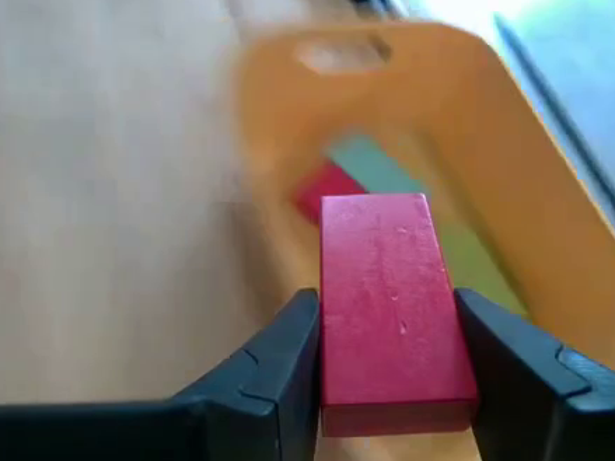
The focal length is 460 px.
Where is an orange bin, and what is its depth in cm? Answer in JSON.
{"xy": [440, 91], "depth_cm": 26.2}
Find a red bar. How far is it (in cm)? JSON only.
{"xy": [399, 381], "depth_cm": 8.5}
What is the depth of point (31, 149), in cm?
22.4
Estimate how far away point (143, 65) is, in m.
0.265
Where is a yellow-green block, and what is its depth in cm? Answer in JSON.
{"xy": [474, 271], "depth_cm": 24.6}
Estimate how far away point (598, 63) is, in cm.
203.7
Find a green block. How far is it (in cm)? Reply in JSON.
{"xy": [359, 154], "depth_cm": 26.0}
